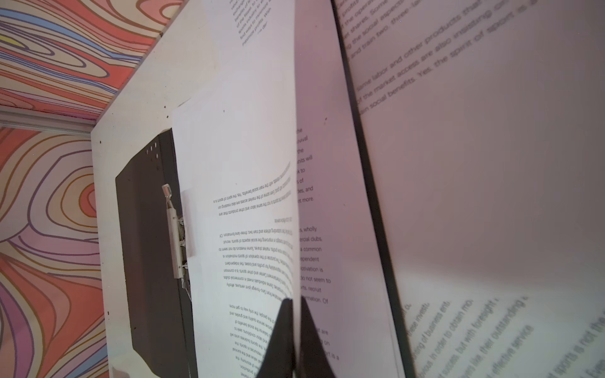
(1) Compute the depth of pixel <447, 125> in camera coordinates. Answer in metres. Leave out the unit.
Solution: 0.102
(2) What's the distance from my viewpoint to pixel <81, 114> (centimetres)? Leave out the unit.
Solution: 54.3
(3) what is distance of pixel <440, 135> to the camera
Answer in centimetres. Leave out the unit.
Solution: 10.4
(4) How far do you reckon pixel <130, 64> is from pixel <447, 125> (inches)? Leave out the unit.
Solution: 19.7
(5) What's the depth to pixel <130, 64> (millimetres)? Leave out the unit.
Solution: 386
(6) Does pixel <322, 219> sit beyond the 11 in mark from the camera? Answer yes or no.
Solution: no
